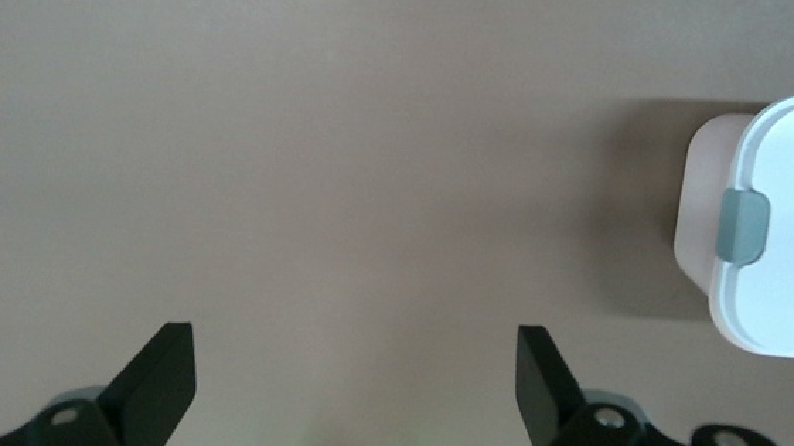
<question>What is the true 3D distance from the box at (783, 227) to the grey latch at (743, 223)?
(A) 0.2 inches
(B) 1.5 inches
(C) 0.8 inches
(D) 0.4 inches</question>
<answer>B</answer>
